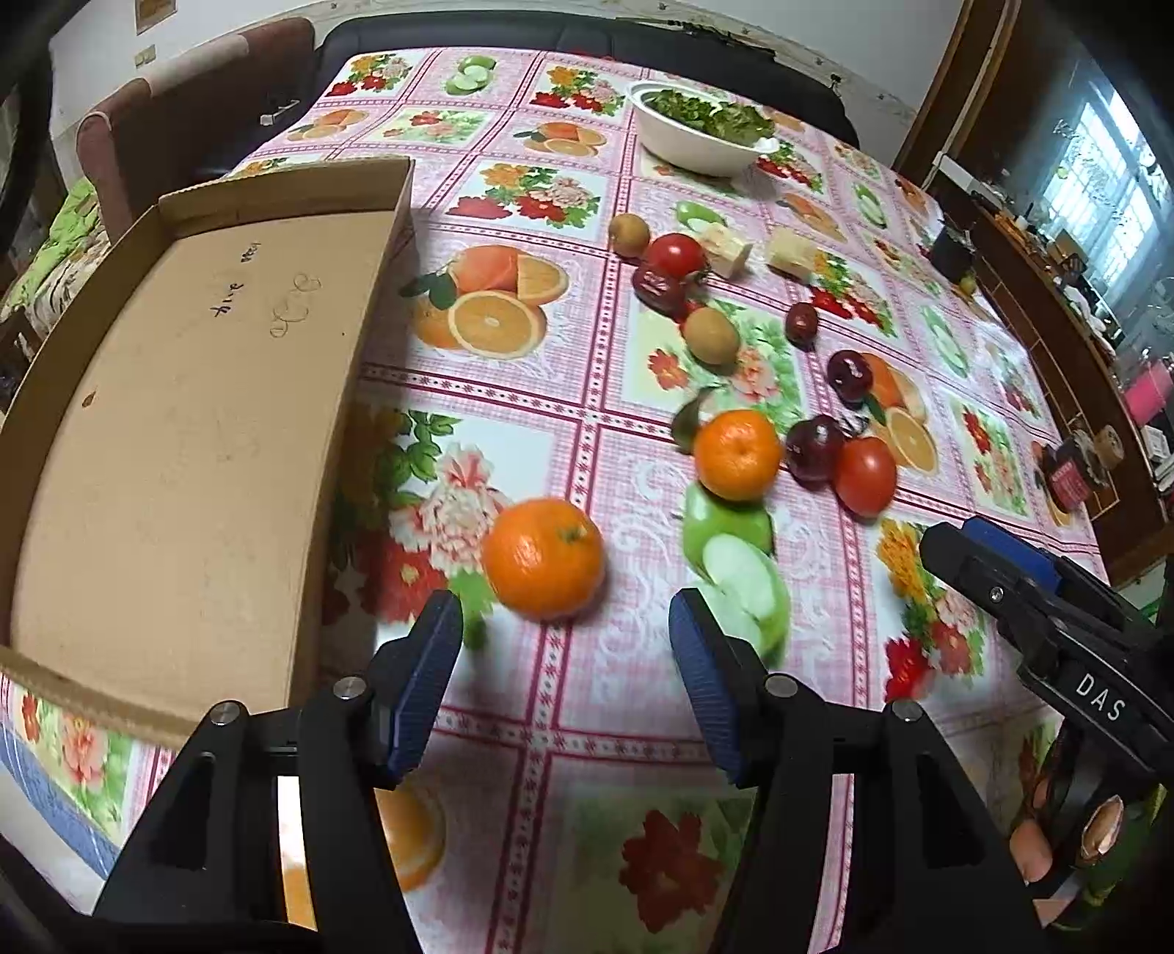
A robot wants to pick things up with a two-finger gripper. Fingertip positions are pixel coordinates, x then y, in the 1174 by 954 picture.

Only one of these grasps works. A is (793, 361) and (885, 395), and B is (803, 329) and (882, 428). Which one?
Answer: A

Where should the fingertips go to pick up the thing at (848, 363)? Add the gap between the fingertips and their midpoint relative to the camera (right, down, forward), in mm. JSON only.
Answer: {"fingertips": [[812, 352], [875, 415]], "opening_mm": 50, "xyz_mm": [153, -54, 210]}

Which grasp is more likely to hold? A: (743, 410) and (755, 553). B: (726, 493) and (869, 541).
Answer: A

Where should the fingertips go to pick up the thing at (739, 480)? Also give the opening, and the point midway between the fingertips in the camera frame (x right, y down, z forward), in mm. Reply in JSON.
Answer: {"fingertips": [[657, 470], [783, 467]], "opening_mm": 58, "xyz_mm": [62, -5, 166]}

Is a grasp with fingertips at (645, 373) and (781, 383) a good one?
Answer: No

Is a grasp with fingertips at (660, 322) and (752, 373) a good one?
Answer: Yes

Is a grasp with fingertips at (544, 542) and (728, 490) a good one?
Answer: No

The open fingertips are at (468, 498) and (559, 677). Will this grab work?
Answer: Yes

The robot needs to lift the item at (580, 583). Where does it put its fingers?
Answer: [[452, 543], [629, 596]]

